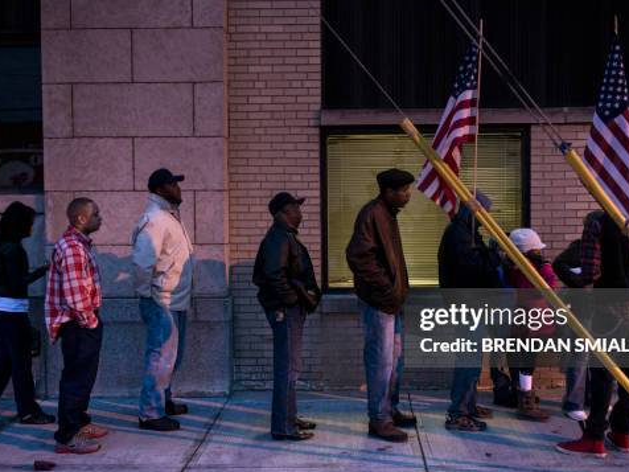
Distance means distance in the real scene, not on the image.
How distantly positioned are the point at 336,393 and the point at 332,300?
2.92 ft

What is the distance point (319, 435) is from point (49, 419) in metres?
2.29

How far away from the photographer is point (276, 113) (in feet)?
26.4

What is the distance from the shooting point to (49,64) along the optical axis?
309 inches

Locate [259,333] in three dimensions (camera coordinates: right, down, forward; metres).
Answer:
(-0.54, 0.96, 8.10)

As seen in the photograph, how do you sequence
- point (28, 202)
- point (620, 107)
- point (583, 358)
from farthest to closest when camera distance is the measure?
point (28, 202) > point (583, 358) > point (620, 107)

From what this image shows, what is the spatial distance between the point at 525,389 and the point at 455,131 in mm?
2208

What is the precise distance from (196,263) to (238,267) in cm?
47

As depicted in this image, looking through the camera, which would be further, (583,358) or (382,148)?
(382,148)

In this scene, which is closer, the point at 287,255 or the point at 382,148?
the point at 287,255

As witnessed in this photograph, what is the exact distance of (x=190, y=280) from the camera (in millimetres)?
6873

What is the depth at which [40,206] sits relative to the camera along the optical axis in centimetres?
803

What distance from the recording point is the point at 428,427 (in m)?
6.63

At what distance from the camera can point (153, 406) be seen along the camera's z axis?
665 centimetres

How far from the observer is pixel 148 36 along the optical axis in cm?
782

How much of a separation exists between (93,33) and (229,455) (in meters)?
4.21

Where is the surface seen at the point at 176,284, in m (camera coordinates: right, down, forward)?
(-1.11, 0.39, 6.70)

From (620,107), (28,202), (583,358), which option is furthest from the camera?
(28,202)

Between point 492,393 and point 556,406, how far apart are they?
72 cm

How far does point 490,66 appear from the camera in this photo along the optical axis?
8064 millimetres

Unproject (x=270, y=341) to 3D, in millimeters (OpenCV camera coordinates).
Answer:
(-433, 1036, 8118)

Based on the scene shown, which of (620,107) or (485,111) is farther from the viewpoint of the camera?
(485,111)

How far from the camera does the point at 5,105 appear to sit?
8382 mm
